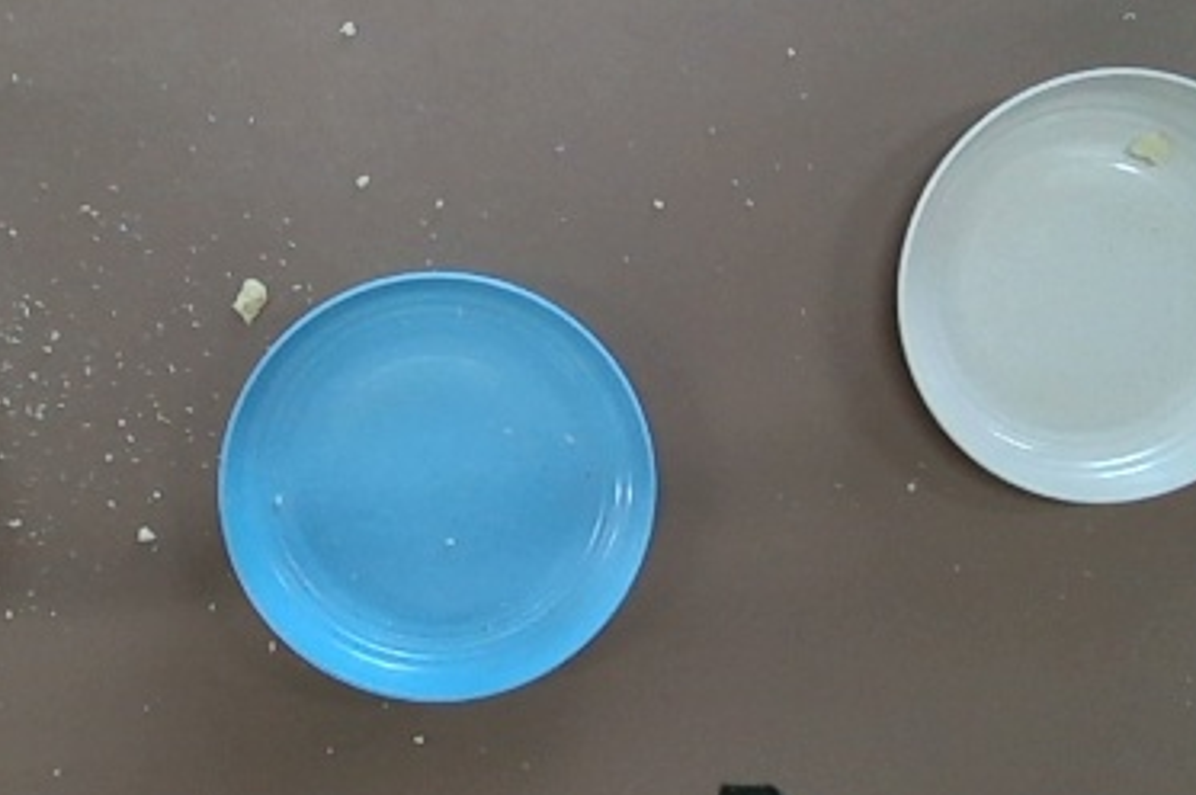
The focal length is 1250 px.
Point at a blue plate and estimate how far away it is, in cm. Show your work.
Pixel: (440, 476)
Opposite edges: (284, 640), (590, 334)
Span in pixels = sqrt((590 - 284)**2 + (640 - 334)**2) = 433 px
Physical span ~ 19.8 cm
Depth = focal length * physical span / span in pixels = 1250 * 19.8 / 433 = 57.2 cm
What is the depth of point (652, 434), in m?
0.58
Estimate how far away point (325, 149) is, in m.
0.57
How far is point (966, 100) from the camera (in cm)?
57.0
